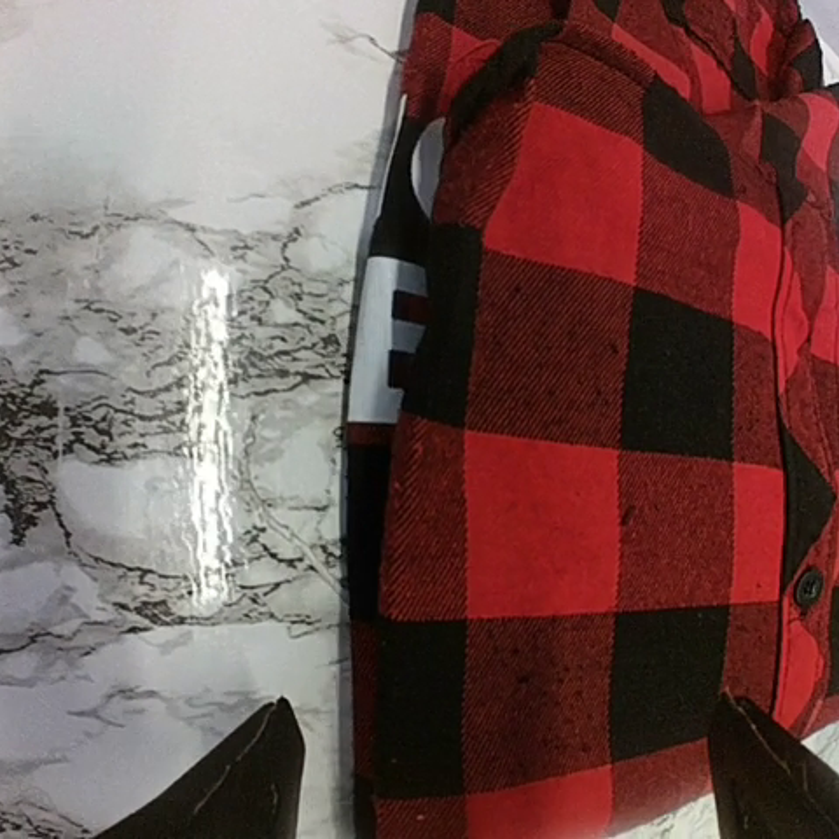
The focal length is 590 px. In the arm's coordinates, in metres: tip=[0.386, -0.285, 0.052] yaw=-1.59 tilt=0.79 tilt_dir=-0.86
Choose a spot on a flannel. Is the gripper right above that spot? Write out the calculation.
Flannel: at (635, 502)
Where the gripper would land: (439, 699)
Gap right in the image ≈ 0.049 m
Gap up in the image ≈ 0.039 m
Image right, in the arm's axes = (cos(yaw), sin(yaw)) = (cos(-1.59), sin(-1.59)) = (-0.019, -1.000)
Image up, in the arm's axes = (-sin(yaw), cos(yaw)) = (1.000, -0.019)
Move = gap right * image right + gap up * image up = 0.049 * (-0.019, -1.000) + 0.039 * (1.000, -0.019) = (0.038, -0.050) m
Target = tip + move = (0.386, -0.285) + (0.038, -0.050) = (0.424, -0.335) m
Length of the move = sqrt(0.038^2 + (-0.050)^2) = 0.063 m
Lined up (within 0.02 m)? 0.063 >= 0.02, so no
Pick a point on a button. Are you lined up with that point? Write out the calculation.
Button: at (810, 586)
Where the gripper would land: (439, 699)
Gap right in the image ≈ 0.122 m
Gap up in the image ≈ 0.006 m
Image right, in the arm's axes = (cos(yaw), sin(yaw)) = (cos(-1.59), sin(-1.59)) = (-0.019, -1.000)
Image up, in the arm's axes = (-sin(yaw), cos(yaw)) = (1.000, -0.019)
Move = gap right * image right + gap up * image up = 0.122 * (-0.019, -1.000) + 0.006 * (1.000, -0.019) = (0.004, -0.122) m
Target = tip + move = (0.386, -0.285) + (0.004, -0.122) = (0.390, -0.407) m
Length of the move = sqrt(0.004^2 + (-0.122)^2) = 0.122 m
Lined up (within 0.02 m)? 0.122 >= 0.02, so no
